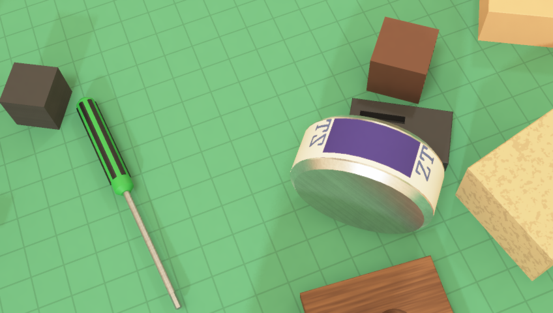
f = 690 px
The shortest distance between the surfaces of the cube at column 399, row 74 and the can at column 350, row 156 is 6.5 centimeters.
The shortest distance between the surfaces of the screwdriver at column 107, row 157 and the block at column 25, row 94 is 1.0 centimeters.
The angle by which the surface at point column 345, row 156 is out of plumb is 74 deg.
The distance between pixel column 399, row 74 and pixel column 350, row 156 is 10.8 centimeters.
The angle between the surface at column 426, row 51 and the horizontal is 0 deg.
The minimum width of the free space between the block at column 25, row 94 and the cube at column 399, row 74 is 20.7 centimeters.
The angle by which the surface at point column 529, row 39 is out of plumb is 0 deg.
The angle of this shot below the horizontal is 64 deg.
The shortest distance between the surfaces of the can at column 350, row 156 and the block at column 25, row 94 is 17.0 centimeters.
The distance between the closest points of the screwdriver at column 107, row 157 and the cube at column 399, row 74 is 16.9 centimeters.
